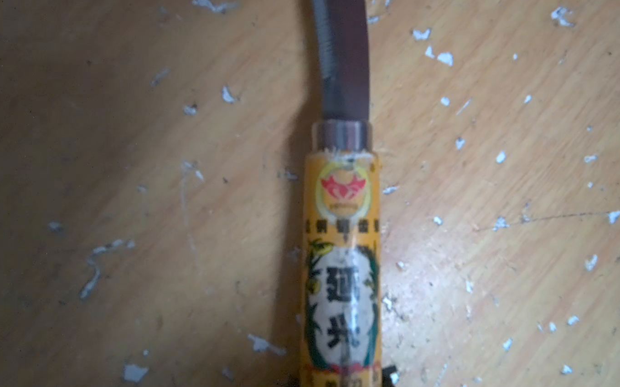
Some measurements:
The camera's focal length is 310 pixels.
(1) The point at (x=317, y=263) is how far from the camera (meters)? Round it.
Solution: about 0.08 meters
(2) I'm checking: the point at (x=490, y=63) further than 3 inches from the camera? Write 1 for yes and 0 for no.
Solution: 1
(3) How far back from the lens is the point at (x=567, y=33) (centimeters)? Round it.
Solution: about 11 centimeters
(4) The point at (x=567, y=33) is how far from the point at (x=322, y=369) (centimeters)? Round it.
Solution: about 13 centimeters
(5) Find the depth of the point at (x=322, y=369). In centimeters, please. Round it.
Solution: about 8 centimeters
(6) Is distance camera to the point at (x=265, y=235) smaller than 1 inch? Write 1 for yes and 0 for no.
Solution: 0
